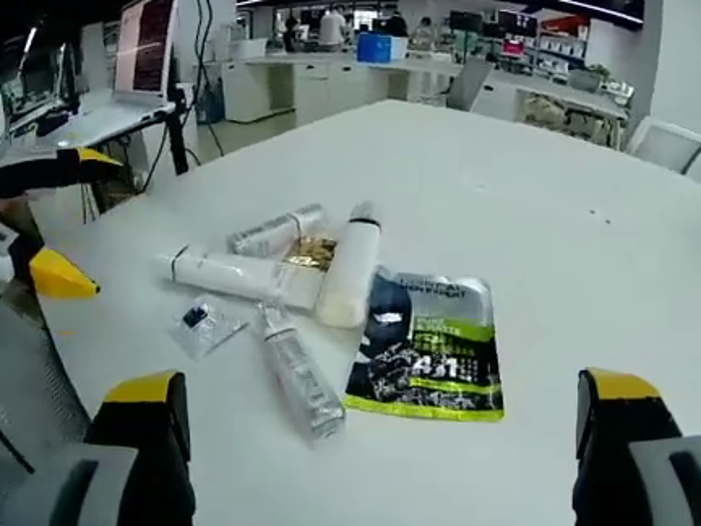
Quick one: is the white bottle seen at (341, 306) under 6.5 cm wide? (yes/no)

yes

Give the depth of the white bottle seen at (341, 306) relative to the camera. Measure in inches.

Maybe 10.6 in.

